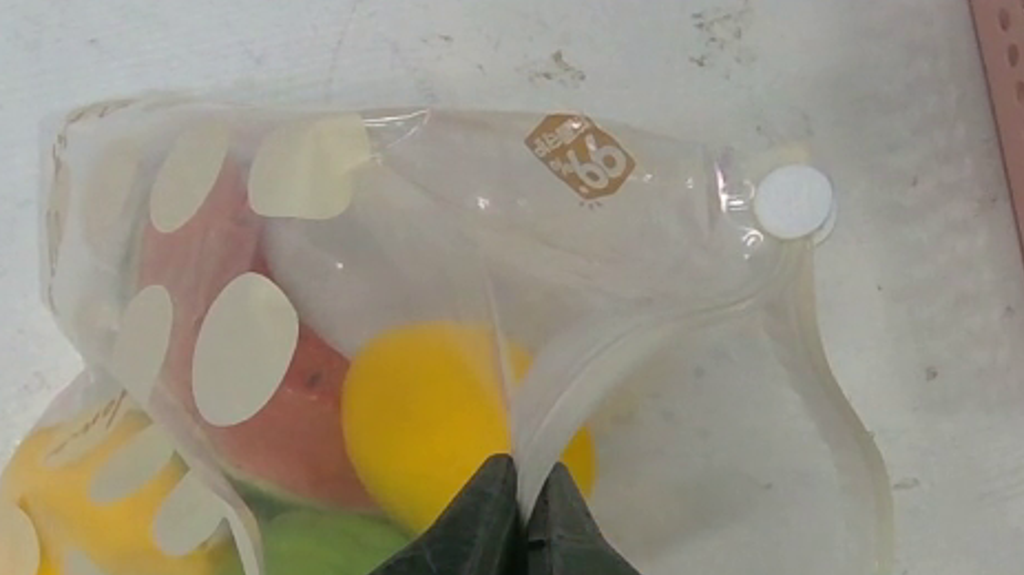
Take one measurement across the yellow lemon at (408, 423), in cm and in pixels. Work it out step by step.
Real size ≈ 3.8 cm
Edge pixels: (358, 472), (498, 340)
Size in the image = √((498 - 358)² + (472 - 340)²) = 192 px
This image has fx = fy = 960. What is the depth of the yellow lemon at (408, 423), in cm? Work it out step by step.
Depth = focal length · real size / size in the image = 960 · 3.8 / 192 = 19.0 cm
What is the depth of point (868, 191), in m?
0.379
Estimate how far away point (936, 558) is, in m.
0.367
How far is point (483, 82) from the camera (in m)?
0.363
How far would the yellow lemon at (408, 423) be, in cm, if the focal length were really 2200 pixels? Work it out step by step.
Depth = focal length · real size / size in the image = 2200 · 3.8 / 192 = 43.5 cm
